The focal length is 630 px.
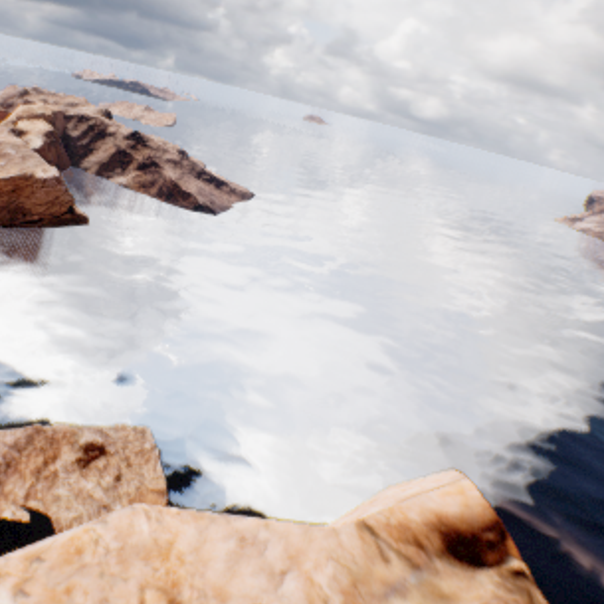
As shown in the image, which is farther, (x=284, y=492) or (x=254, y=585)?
(x=284, y=492)

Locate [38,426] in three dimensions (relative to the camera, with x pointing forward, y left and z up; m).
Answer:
(40.40, 17.24, -8.09)

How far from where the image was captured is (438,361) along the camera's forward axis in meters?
78.2

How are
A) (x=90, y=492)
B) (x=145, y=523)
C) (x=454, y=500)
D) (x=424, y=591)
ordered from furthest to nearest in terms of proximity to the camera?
(x=90, y=492) > (x=454, y=500) > (x=424, y=591) > (x=145, y=523)

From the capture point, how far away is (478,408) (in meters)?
69.9

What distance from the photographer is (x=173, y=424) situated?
49.6 m

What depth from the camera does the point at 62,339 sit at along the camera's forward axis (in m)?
55.1

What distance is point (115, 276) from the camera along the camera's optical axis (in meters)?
71.5

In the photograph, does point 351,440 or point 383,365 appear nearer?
point 351,440

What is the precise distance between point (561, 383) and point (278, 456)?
4552 cm

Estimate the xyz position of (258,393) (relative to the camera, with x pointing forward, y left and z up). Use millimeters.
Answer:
(58301, 4368, -7747)

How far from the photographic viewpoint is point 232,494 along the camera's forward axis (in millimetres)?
45021

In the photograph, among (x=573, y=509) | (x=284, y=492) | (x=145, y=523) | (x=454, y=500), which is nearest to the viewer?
(x=145, y=523)

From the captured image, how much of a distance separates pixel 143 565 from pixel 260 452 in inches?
1548

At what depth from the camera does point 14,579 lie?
1050 cm

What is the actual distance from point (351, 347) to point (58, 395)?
3546 cm

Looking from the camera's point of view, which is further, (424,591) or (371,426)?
(371,426)

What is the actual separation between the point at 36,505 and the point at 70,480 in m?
2.59

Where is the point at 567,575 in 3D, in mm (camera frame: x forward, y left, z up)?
(50283, -16726, -17544)

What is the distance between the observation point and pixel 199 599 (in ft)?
37.0

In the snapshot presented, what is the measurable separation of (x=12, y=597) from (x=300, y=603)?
469 centimetres

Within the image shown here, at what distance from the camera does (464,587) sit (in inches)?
560

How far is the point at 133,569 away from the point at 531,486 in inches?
2096
